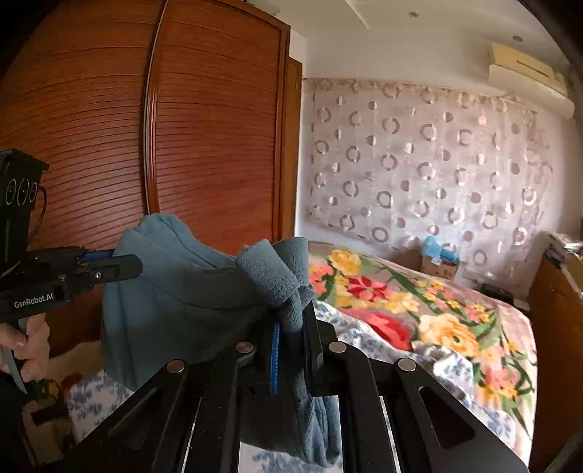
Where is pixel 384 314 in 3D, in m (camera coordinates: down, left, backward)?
(0.247, -0.370, -0.808)

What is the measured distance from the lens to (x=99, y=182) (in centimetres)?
51.1

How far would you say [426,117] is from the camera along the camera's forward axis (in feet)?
4.121

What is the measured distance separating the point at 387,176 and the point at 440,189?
0.450 m

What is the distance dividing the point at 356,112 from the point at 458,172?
0.951 meters

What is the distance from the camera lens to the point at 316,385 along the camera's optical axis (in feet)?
0.220

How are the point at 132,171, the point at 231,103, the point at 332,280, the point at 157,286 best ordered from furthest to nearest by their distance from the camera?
the point at 332,280 > the point at 231,103 > the point at 132,171 > the point at 157,286

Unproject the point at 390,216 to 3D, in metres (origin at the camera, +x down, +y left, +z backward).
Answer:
(-0.284, -0.826, -1.722)

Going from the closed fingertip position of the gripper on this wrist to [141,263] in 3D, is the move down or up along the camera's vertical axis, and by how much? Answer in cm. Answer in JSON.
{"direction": "up", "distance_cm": 2.7}

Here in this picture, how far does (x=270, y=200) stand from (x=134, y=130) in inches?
30.25

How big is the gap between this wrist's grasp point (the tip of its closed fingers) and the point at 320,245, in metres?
1.218

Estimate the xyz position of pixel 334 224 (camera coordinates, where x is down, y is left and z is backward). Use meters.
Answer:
(-0.249, -0.420, -2.062)

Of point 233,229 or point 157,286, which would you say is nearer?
point 157,286

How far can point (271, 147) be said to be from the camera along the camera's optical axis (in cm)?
106.5

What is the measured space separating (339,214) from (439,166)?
986mm

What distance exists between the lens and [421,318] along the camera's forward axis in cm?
78.2

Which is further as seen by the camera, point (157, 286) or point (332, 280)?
point (332, 280)

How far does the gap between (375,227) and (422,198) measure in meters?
0.478

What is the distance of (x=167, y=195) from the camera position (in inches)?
28.16

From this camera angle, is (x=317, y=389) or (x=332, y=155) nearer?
(x=317, y=389)

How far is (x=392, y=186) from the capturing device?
5.347ft

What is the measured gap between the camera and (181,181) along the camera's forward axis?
74.5 centimetres

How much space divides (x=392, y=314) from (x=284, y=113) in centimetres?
109.5

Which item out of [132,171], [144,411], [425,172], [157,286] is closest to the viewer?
[144,411]

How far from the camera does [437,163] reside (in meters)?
1.340

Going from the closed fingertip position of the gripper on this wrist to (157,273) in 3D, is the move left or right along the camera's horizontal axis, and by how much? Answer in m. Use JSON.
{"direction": "left", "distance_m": 0.104}

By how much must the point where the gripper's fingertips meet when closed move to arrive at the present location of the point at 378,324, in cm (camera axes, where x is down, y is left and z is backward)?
(23.0, -32.6, -63.1)
